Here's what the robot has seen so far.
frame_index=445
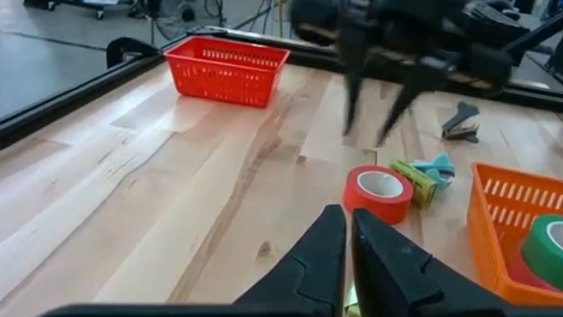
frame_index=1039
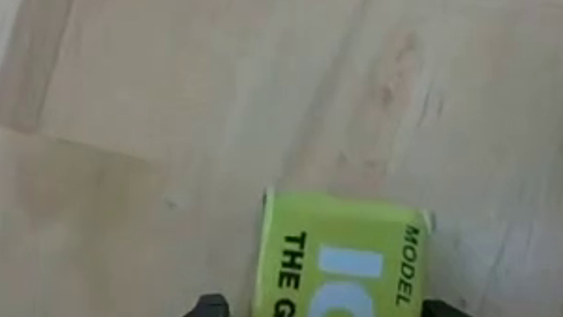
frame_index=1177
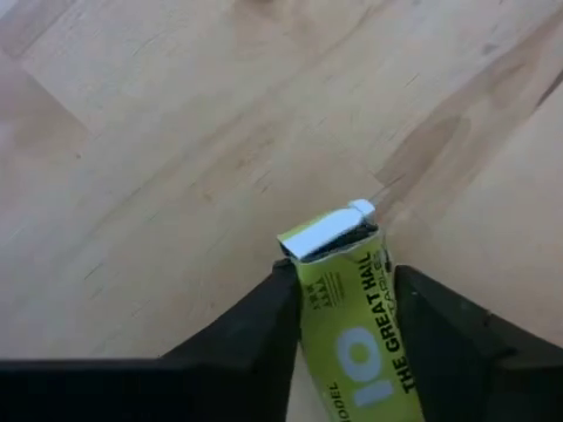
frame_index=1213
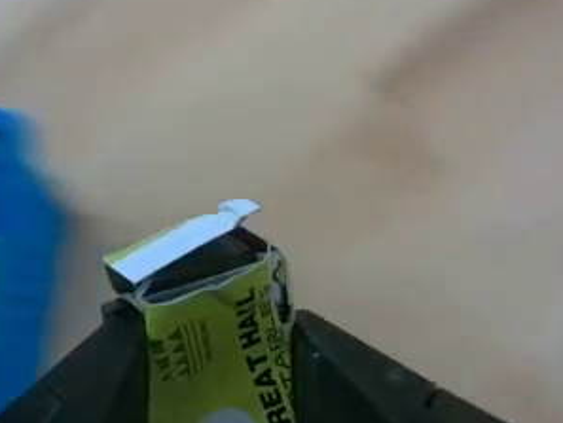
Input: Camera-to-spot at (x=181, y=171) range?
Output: 8.0in
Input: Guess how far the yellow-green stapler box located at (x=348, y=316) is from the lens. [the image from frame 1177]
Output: 3.6in
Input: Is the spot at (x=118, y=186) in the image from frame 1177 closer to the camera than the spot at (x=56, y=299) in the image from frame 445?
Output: Yes
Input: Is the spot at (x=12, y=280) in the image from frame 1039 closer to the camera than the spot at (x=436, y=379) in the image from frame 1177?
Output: No
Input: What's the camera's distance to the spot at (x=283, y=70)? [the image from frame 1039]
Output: 4.8in
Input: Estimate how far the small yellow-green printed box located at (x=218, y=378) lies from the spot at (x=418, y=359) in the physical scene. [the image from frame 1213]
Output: 4.1in
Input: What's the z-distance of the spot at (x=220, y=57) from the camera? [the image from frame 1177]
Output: 4.3in
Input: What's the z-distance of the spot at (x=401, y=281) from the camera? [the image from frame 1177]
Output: 3.7in
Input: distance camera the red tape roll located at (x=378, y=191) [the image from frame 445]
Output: 13.2in
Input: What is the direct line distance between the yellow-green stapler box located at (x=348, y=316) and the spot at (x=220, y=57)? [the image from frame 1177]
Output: 3.1in
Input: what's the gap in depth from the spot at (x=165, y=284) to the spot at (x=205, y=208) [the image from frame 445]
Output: 2.5in
